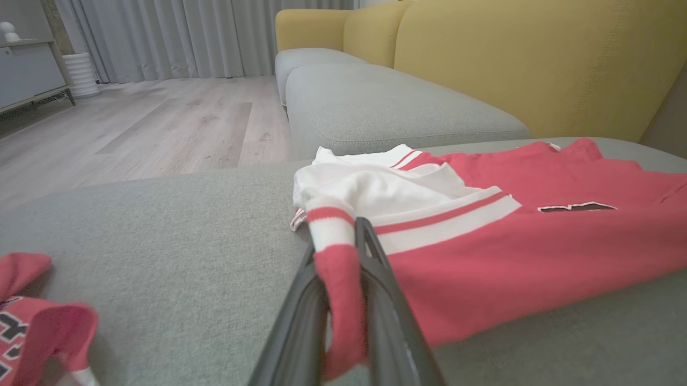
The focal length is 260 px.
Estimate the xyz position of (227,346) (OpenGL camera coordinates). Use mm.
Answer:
(-63, -78, -141)

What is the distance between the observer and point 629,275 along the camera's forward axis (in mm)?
147

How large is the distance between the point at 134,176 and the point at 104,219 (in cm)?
104.6

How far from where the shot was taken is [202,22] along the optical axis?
2.742 m

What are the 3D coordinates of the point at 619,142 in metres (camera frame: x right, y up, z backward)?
(0.525, 0.118, -0.474)

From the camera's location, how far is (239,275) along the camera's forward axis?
181 mm

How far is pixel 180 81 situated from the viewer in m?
2.809

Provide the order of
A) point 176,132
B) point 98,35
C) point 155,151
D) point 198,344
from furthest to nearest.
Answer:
point 98,35
point 176,132
point 155,151
point 198,344

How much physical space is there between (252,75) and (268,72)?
19.6 centimetres

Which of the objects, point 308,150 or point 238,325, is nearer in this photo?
point 238,325

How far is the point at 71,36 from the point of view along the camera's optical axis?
93.17 inches

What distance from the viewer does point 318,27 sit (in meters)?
2.313

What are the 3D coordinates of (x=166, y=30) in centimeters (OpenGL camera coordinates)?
(-191.0, 188.4, -273.3)

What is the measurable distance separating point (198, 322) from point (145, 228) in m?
0.127

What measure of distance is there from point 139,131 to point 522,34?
6.169 ft

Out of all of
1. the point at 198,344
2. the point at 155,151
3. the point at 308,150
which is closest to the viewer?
the point at 198,344

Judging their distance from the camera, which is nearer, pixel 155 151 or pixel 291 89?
pixel 291 89

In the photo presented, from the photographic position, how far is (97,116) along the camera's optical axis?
1.759 metres

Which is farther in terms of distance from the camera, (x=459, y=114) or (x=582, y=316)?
(x=459, y=114)

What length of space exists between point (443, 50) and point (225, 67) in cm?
283.9

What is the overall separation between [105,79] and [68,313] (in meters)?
3.936

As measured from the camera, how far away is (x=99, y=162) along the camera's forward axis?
3.845ft

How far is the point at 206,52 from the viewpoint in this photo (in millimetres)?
2907
